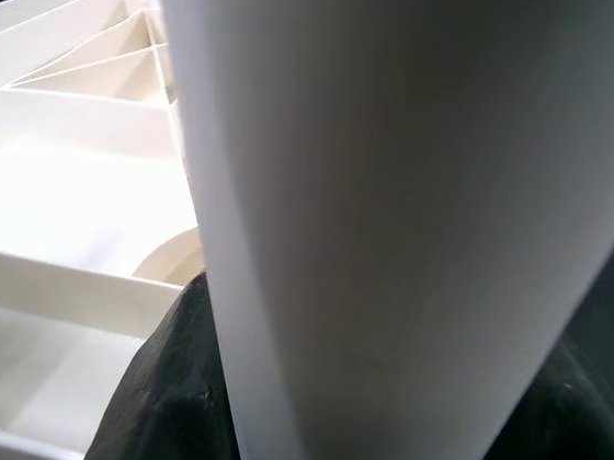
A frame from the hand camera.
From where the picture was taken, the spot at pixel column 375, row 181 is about 0.050 m away.
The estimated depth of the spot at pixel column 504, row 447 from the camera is 0.062 m.
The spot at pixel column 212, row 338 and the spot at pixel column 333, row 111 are 0.037 m apart.
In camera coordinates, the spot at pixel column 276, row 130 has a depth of 0.049 m.
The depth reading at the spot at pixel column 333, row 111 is 0.047 m.
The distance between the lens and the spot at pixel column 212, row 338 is 0.064 m.
